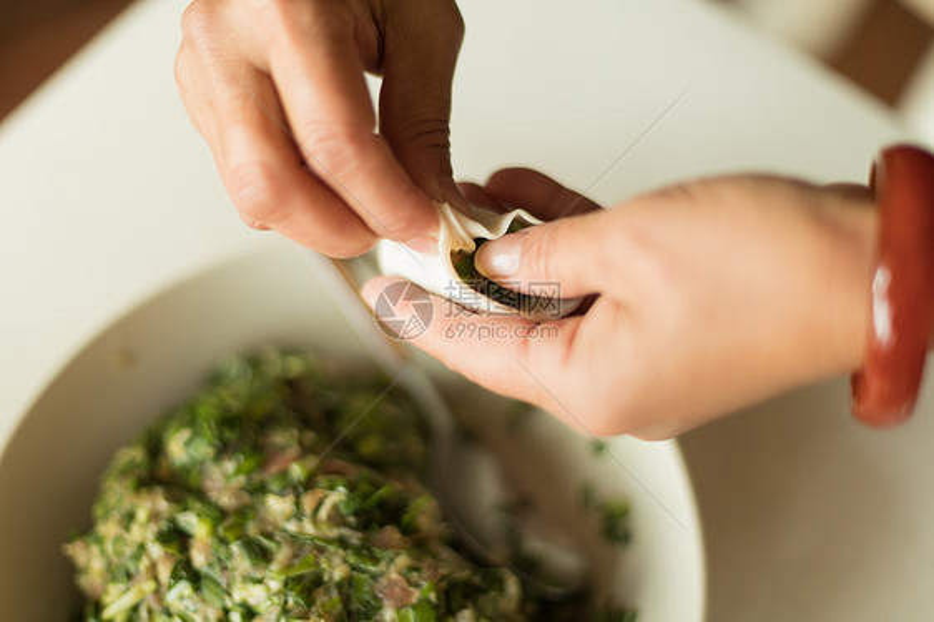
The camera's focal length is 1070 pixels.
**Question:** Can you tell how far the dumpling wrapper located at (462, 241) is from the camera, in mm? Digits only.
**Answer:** 328

